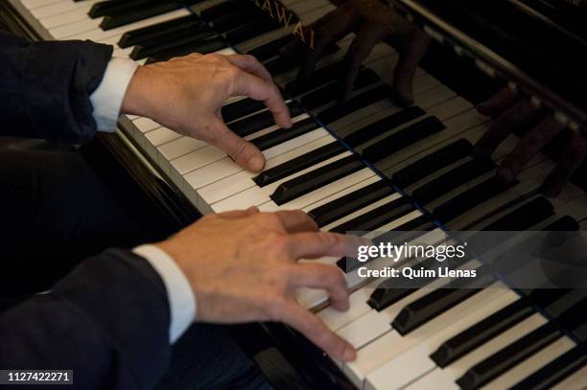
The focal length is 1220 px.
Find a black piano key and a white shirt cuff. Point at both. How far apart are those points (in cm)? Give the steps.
Black piano key: at (493, 326), depth ≈ 97.5 cm
White shirt cuff: at (173, 289), depth ≈ 91.4 cm
Difference in the image plane ≈ 25.2 cm
Depth difference = 97.5 − 91.4 = 6.1 cm
Distance = √(difference in the image plane² + depth difference²) = √(25.2² + 6.1²) = 25.9 cm
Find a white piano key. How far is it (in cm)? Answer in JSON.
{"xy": [232, 167], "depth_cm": 111.4}
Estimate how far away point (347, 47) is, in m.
1.106
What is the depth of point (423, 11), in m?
1.017
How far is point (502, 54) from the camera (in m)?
0.968
